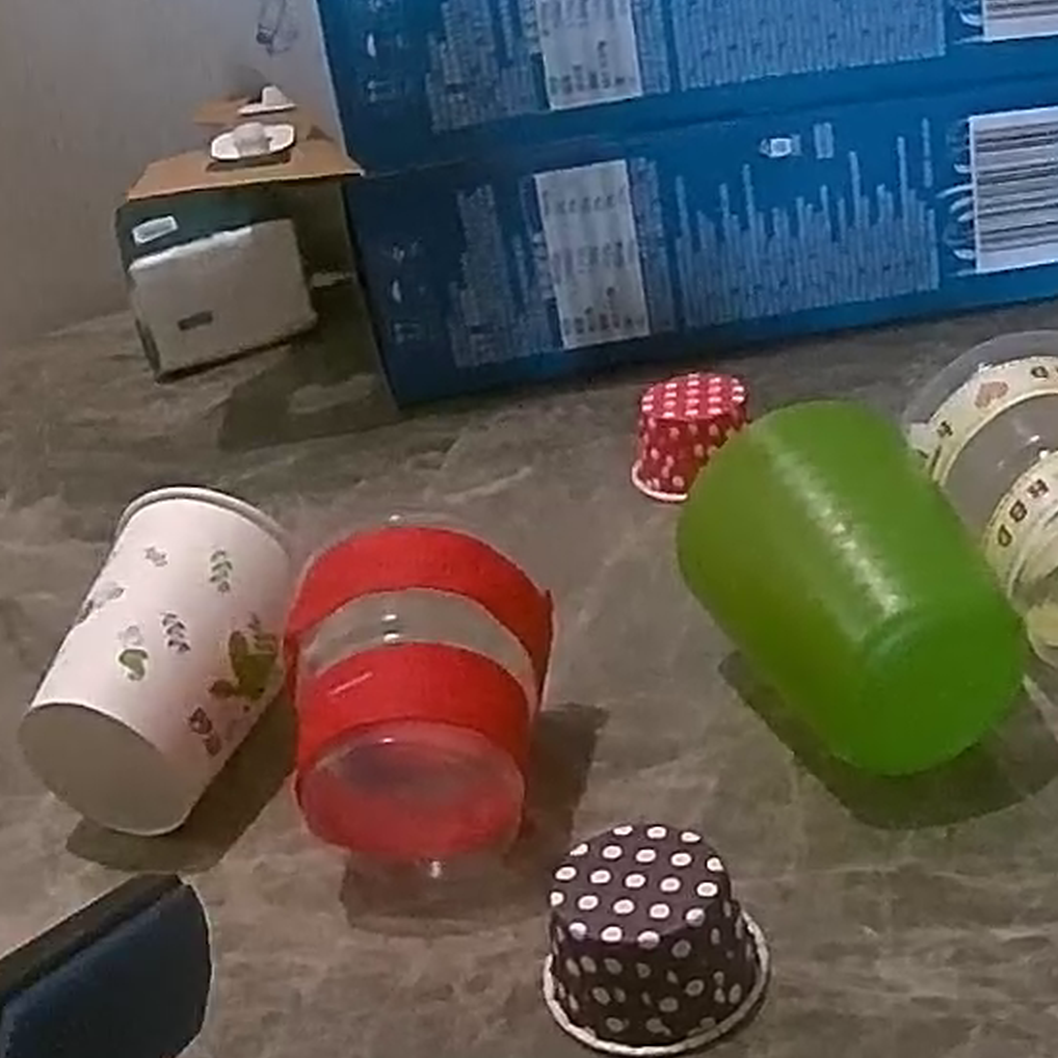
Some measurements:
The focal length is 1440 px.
Q1. which is smaller irl, the dark dotted paper cup at <658, 964> or the green cup at <829, 555>
(1) the dark dotted paper cup (2) the green cup
A1. 1

Q2. In this photo, with respect to the green cup at <829, 555>, does the white paper cup at <164, 677> appear left or right?
(1) right (2) left
A2. 2

Q3. Find the dark dotted paper cup at <658, 964> in the image. Is the green cup at <829, 555> to the right or left of it?
(1) left (2) right
A3. 2

Q4. Compared to the green cup at <829, 555>, is the dark dotted paper cup at <658, 964> down or up on screen?
(1) down (2) up
A4. 1

Q5. To land on the white paper cup at <164, 677>, should the dark dotted paper cup at <658, 964> move up or down on screen?
(1) up (2) down
A5. 1

